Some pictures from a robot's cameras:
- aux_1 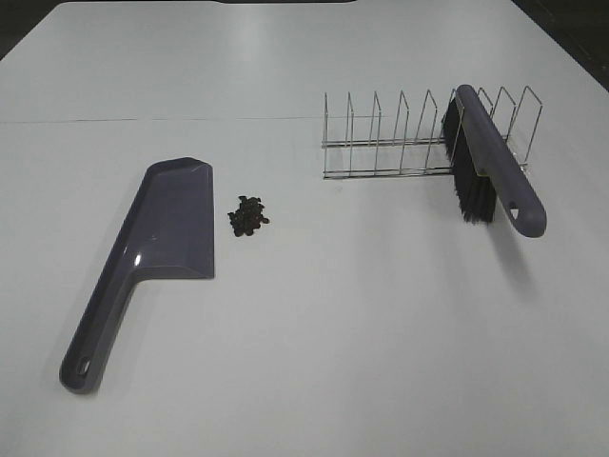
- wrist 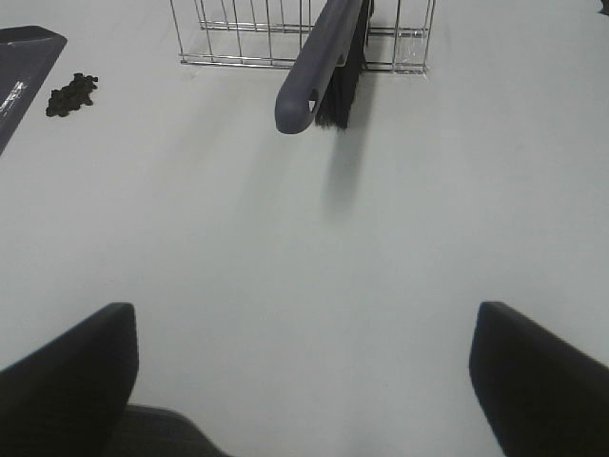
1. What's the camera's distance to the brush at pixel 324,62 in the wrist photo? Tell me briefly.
14.5 inches, roughly.
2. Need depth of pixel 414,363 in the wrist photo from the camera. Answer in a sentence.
The depth is 13.5 inches.
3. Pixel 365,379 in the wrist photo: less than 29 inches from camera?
Yes.
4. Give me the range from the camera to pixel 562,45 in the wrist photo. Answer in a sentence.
Its depth is about 22.9 inches.
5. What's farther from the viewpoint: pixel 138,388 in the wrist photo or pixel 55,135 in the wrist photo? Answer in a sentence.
Pixel 55,135 in the wrist photo is more distant.
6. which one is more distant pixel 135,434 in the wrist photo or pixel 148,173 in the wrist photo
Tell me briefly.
Farther: pixel 148,173 in the wrist photo
